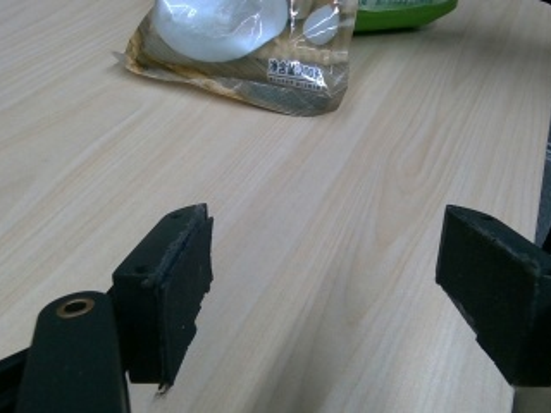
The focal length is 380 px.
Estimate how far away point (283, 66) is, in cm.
21.8
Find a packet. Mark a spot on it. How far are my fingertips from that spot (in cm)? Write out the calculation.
Where the fingertips would meet: at (324, 231), depth ≈ 11.4 cm
Packet: at (259, 50), depth ≈ 21.7 cm
Forward = object depth - fingertip depth = 21.7 - 11.4 = 10.3 cm
Right of the fingertips ≈ -2.9 cm
Down from the fingertips ≈ -9.8 cm
Straight-line distance = √(forward² + right² + down²) = √(10.3² + (-2.9)² + (-9.8)²) = 14.5 cm
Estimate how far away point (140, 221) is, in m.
0.177
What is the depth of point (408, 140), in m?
0.227
